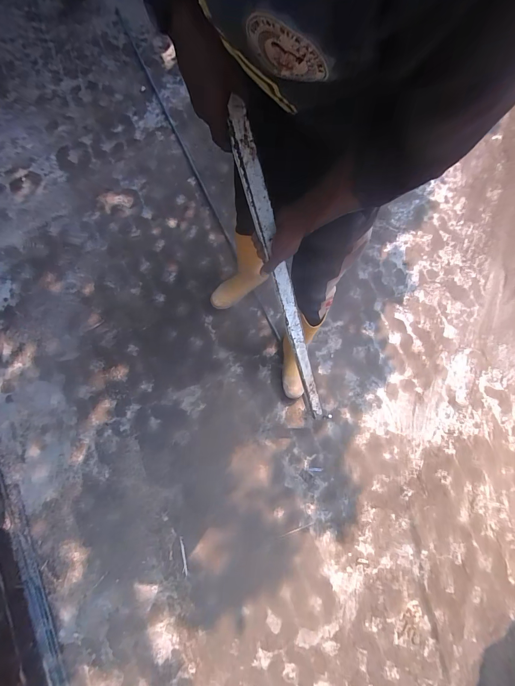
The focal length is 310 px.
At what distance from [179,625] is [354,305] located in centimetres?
123.9

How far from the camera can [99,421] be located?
44.25 inches

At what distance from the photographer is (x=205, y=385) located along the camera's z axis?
1165mm

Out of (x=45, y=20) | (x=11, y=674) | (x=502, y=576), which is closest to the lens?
(x=11, y=674)

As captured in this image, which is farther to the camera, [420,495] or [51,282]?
[51,282]

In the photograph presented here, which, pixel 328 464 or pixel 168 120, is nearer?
pixel 328 464

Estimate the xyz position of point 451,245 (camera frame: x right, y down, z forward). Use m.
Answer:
(0.777, -0.389, 1.249)

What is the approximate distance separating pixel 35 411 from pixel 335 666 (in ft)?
4.230

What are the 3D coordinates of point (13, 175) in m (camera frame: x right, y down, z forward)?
(-0.998, -0.687, 1.279)

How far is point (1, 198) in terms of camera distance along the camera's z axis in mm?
1273

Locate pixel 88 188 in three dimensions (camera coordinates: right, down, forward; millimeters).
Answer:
(-696, -637, 1289)

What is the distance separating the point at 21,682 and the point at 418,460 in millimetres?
1375

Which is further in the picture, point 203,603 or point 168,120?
point 168,120

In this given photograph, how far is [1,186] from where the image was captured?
50.22 inches

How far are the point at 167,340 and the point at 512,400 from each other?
1.293 metres

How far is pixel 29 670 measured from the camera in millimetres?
917

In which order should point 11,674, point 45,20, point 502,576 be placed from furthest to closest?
point 45,20 > point 502,576 > point 11,674

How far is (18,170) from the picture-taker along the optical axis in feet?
4.217

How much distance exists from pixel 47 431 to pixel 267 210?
3.550 feet

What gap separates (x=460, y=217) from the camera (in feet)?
4.149

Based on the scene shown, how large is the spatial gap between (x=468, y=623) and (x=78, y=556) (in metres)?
1.272

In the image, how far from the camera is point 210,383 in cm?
116.6

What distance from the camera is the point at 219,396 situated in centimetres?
115.5
